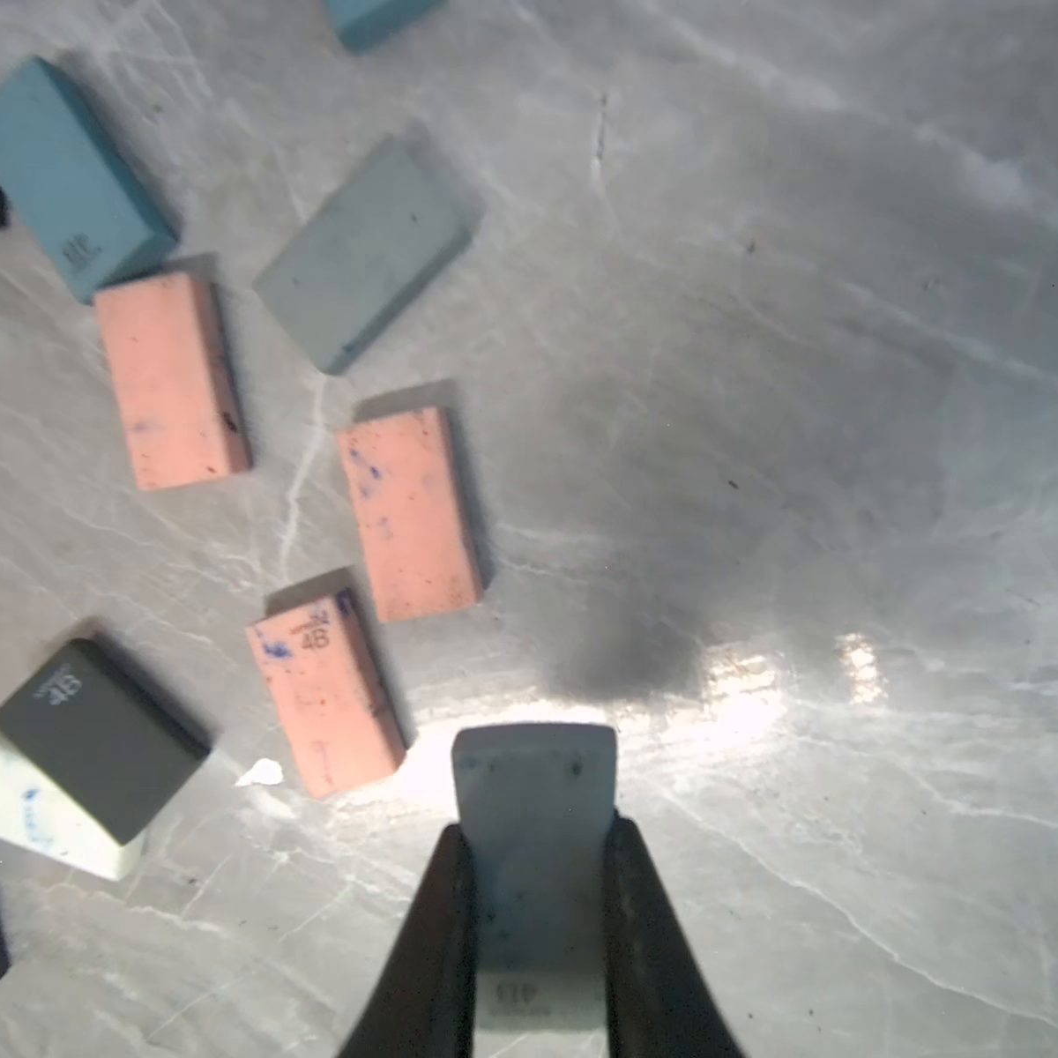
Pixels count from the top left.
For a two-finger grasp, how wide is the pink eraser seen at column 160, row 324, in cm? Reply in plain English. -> A gripper closing on the pink eraser seen at column 160, row 324 needs an opening of about 2.6 cm.
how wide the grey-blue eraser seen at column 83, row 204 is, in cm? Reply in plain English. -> The grey-blue eraser seen at column 83, row 204 is approximately 2.7 cm in width.
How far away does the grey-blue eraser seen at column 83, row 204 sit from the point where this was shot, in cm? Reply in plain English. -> From the lens, the grey-blue eraser seen at column 83, row 204 is about 13.4 cm away.
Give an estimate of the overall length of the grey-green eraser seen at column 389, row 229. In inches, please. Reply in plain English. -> The longest side of the grey-green eraser seen at column 389, row 229 is approximately 1.8 in.
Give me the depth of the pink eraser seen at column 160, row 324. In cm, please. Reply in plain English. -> The camera sees the pink eraser seen at column 160, row 324 at a depth of 13.6 cm.
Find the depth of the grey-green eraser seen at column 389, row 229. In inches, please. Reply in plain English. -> The camera sees the grey-green eraser seen at column 389, row 229 at a depth of 5.1 in.
